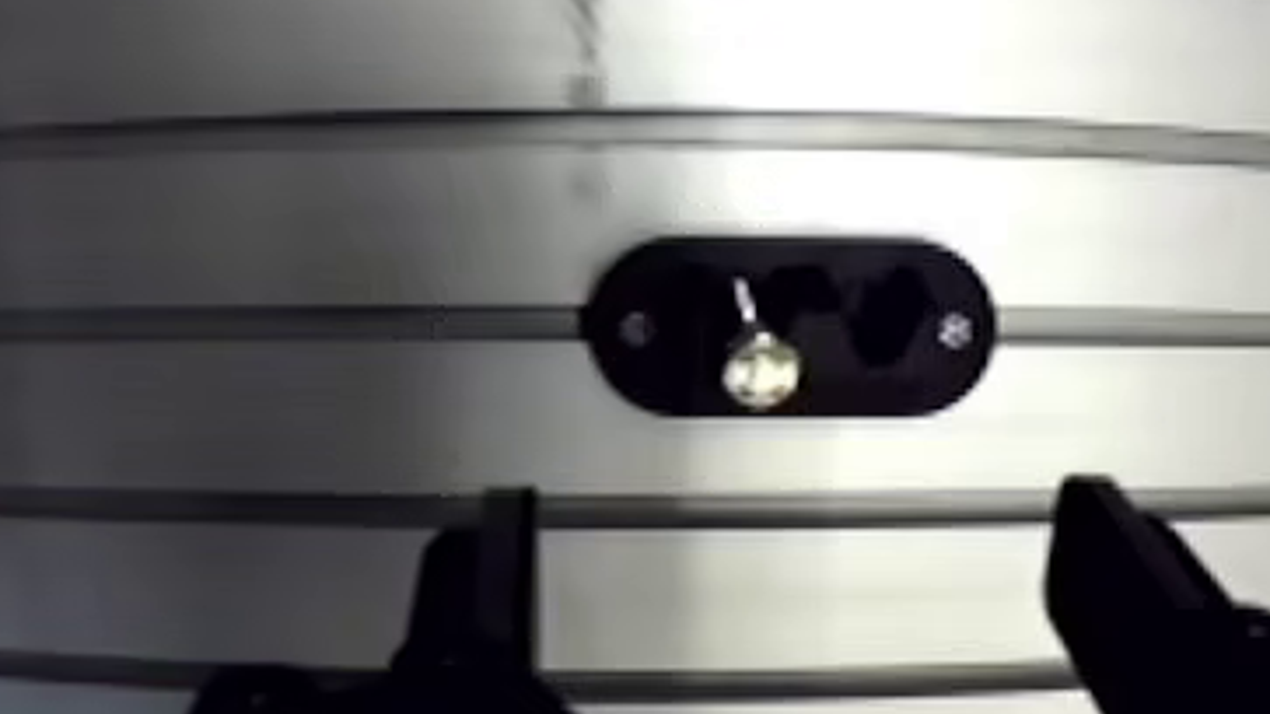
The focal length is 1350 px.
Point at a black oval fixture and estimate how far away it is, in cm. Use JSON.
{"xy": [795, 330], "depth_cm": 32.3}
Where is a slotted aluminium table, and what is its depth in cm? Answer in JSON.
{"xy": [141, 208], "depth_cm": 34.2}
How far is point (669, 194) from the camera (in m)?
0.338
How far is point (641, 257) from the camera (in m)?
0.336
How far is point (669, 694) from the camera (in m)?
0.365
